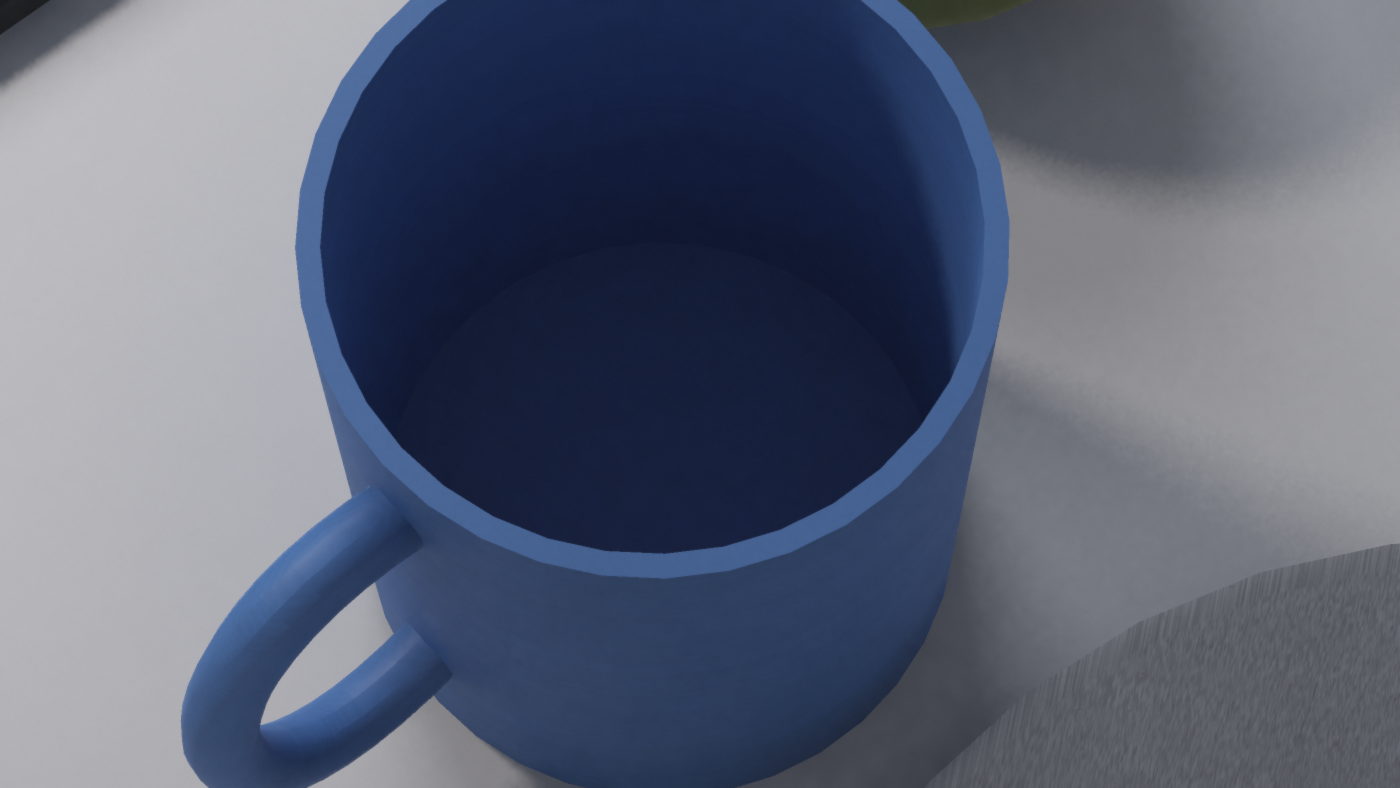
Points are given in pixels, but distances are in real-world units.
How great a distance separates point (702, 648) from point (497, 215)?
0.092 m

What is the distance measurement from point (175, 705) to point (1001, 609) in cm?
11.9

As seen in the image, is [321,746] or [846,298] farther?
[846,298]

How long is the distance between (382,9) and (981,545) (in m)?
0.123

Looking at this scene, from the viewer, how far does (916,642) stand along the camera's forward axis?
23.30 inches

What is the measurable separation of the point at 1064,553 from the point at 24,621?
150mm

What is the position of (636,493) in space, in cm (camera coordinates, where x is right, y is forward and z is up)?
(-0.9, 60.4, -1.4)

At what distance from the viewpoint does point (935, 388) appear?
0.586 meters

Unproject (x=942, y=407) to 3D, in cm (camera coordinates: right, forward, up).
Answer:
(2.9, 49.5, -0.2)

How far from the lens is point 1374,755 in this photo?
58.5cm

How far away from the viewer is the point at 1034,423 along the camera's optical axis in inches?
24.09

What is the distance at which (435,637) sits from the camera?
1.831 feet

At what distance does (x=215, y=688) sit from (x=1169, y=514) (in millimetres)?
161

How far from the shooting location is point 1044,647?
0.601 m

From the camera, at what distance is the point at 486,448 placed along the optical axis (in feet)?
1.990

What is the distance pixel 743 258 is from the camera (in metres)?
0.616

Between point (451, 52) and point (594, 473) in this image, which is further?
point (594, 473)

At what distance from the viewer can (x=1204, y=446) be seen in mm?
611

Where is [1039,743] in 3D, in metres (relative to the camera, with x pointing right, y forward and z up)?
(0.047, 0.581, -0.048)

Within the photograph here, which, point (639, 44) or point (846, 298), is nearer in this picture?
point (639, 44)

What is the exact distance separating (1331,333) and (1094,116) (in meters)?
0.048
